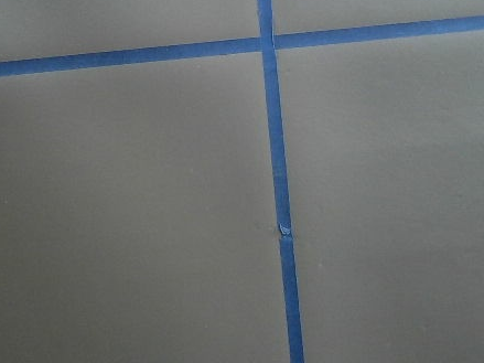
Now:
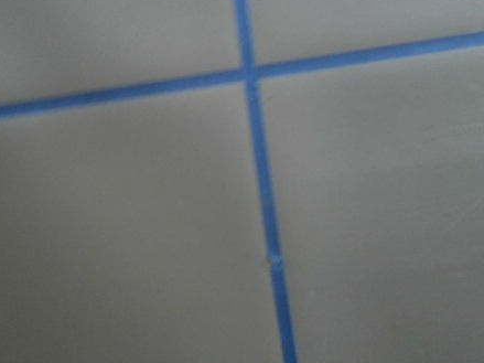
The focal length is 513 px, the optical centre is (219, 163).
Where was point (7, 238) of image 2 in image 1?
[12, 197]
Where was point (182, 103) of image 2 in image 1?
[198, 68]
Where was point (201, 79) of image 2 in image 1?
[219, 45]
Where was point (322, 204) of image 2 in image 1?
[335, 179]
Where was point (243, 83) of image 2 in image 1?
[261, 52]
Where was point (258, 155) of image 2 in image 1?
[273, 125]
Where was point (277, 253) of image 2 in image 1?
[287, 224]
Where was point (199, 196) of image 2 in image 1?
[210, 164]
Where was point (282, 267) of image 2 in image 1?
[292, 239]
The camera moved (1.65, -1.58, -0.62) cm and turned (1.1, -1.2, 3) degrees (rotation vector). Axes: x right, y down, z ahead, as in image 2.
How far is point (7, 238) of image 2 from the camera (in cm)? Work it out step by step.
Same point in image 1: (12, 197)
Lens distortion: small
Corrected for the turn = (12, 197) rotated by (-1.1, 1.2, -3) degrees = (26, 217)
Shift in y = 217 - 238 = -21 px
Pixels from centre = 217 - 163 = 54 px
Depth = (focal length * move down - pixels from centre * move ahead) / shift = (513 * (-1.58) - 54 * (-0.62)) / (-21) = (-810.54 - (-33.48)) / (-21) = -777.06 / (-21) = 37.0 cm
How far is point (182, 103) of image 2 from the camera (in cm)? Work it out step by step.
Same point in image 1: (198, 68)
Lens distortion: small
Corrected for the turn = (198, 68) rotated by (-1.1, 1.2, -3) degrees = (204, 79)
Shift in y = 79 - 103 = -24 px
Pixels from centre = 79 - 163 = -84 px
Depth = (focal length * move down - pixels from centre * move ahead) / shift = (513 * (-1.58) - (-84) * (-0.62)) / (-24) = (-810.54 - 52.08) / (-24) = -862.62 / (-24) = 35.9 cm
